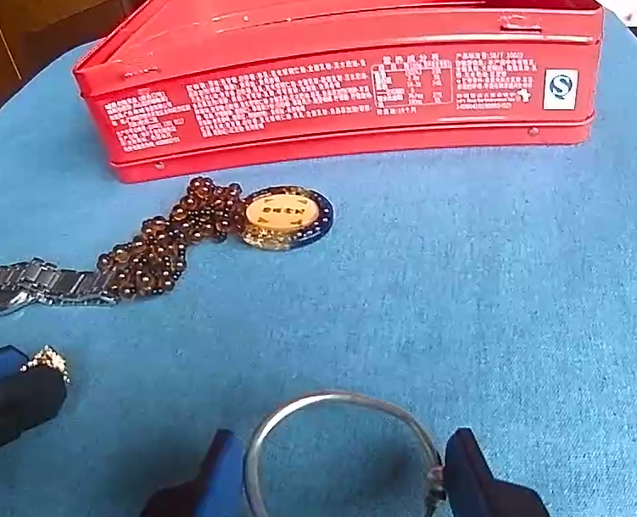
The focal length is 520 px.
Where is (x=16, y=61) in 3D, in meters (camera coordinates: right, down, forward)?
(-1.391, -0.945, 1.996)

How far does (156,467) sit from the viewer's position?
143 millimetres

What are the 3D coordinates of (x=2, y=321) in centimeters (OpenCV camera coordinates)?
(-14.6, 2.5, 20.6)

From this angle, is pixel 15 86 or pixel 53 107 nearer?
pixel 53 107

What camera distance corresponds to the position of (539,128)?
0.22m

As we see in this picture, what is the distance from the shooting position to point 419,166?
0.745ft

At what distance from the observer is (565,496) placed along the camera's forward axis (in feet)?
0.38

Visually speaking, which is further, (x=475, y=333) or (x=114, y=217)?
(x=114, y=217)

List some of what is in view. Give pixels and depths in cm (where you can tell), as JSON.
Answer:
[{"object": "blue table", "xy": [555, 313], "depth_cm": 15.8}, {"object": "silver bangle", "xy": [343, 478]}]

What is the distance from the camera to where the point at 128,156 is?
0.823 feet

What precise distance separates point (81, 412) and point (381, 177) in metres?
0.15

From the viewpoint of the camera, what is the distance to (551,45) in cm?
19.3

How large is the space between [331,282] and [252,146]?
0.09m

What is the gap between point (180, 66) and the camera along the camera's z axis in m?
0.21

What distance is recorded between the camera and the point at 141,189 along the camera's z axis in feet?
0.84

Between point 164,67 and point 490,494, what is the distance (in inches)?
8.22

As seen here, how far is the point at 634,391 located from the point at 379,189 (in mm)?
130

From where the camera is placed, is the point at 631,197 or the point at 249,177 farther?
the point at 249,177
